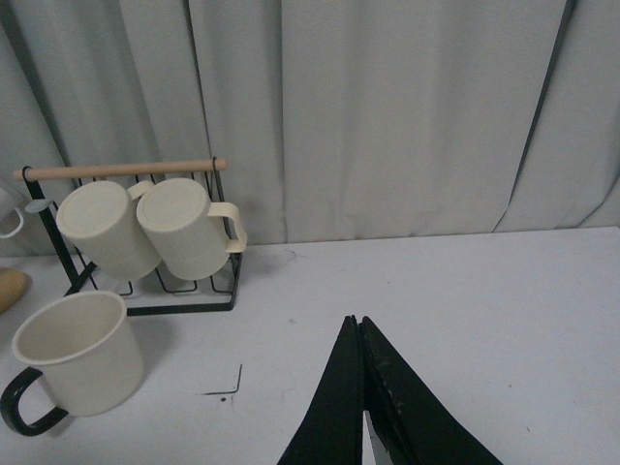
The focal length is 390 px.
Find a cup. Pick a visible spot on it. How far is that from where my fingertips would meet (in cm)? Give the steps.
Where the fingertips would meet: at (340, 323), depth: about 10.0 cm
Cup: at (78, 360), depth: about 32.3 cm
Forward = object depth - fingertip depth = 32.3 - 10.0 = 22.3 cm
Right of the fingertips: about -20.3 cm
Down from the fingertips: about 8.2 cm
Straight-line distance = sqrt(forward^2 + right^2 + down^2) = sqrt(22.3^2 + (-20.3)^2 + 8.2^2) = 31.3 cm
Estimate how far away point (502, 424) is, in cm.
35.4
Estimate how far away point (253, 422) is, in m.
0.361
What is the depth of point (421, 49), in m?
0.448
